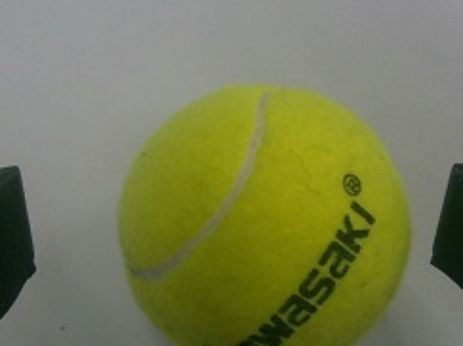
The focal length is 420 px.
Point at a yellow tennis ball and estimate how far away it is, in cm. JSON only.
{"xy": [265, 232], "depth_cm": 7.0}
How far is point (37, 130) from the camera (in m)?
0.15
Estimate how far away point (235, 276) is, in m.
0.07
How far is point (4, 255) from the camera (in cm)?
7.9
